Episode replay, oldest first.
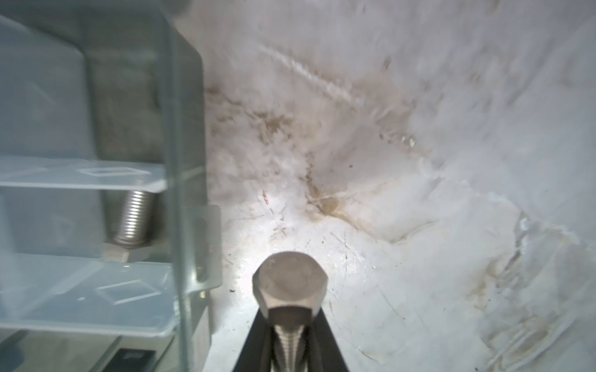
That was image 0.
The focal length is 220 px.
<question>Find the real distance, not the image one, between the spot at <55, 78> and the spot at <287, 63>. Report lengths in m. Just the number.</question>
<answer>0.137</answer>
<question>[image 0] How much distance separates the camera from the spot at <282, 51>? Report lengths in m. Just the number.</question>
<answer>0.128</answer>
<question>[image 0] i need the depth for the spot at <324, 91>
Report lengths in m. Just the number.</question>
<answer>0.133</answer>
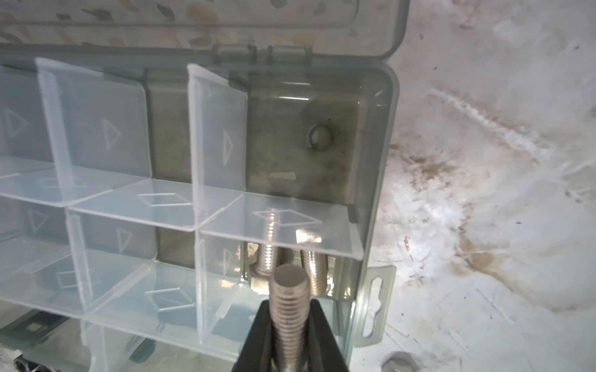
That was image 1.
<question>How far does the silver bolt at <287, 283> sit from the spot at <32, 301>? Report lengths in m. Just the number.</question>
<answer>0.166</answer>
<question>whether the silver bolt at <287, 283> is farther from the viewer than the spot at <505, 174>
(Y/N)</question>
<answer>N</answer>
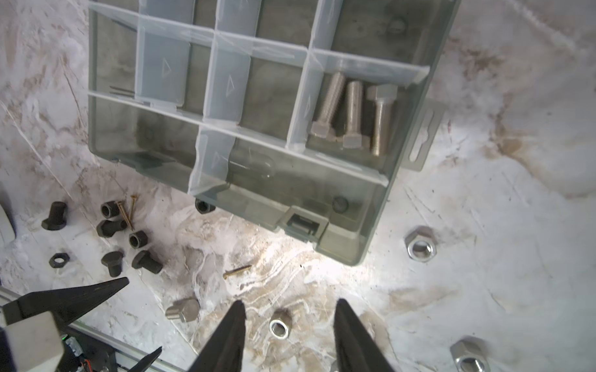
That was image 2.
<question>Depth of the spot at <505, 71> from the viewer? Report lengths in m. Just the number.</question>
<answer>0.161</answer>
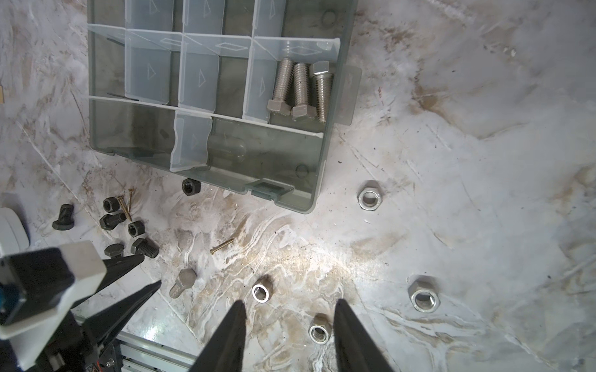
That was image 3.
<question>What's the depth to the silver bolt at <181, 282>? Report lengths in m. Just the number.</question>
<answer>0.309</answer>
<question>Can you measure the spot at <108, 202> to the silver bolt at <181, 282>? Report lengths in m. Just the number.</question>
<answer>0.168</answer>
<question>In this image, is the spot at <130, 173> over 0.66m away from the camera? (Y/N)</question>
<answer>N</answer>
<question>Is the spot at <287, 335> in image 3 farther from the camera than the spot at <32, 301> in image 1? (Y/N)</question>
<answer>Y</answer>
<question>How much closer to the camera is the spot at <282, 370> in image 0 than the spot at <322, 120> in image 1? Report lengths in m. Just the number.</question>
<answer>0.071</answer>
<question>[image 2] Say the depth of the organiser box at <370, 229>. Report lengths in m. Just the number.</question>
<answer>0.160</answer>
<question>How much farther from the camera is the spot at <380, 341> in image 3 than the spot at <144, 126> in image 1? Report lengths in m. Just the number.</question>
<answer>0.097</answer>
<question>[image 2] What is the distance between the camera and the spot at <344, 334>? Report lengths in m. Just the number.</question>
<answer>0.078</answer>
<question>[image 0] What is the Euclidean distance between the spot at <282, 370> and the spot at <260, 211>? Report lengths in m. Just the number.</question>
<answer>0.095</answer>
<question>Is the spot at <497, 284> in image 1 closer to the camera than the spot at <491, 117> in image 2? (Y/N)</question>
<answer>Y</answer>
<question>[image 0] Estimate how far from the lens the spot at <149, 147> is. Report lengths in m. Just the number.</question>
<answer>0.136</answer>
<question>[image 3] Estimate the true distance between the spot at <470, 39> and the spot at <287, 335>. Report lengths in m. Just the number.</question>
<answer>0.344</answer>
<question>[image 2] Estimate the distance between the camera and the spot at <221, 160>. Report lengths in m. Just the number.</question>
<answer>0.214</answer>
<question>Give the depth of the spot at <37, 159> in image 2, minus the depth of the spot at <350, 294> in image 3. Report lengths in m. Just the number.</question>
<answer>0.096</answer>
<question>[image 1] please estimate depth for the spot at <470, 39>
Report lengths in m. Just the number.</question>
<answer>0.113</answer>
